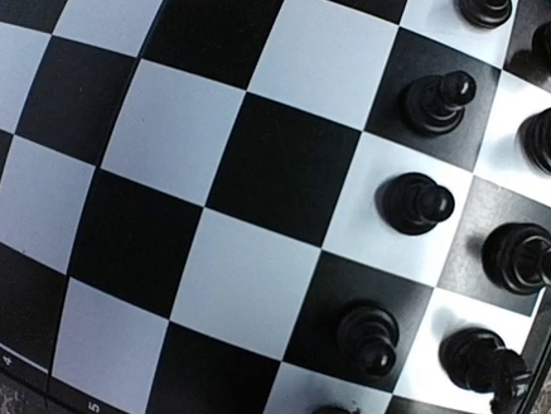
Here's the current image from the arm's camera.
Input: How far off is the board from whoever took this picture?
1) 5.2 cm 2) 1.2 cm 3) 10.6 cm 4) 2.5 cm
Output: 3
Input: The tiny pawn at column 429, row 95 — how wide is it in reality?
1) 6.5 cm 2) 3.1 cm 3) 1.5 cm
Output: 3
Input: The tiny pawn at column 429, row 95 is how far from the camera?
1) 19.1 cm 2) 10.2 cm 3) 67.4 cm 4) 35.9 cm
Output: 2
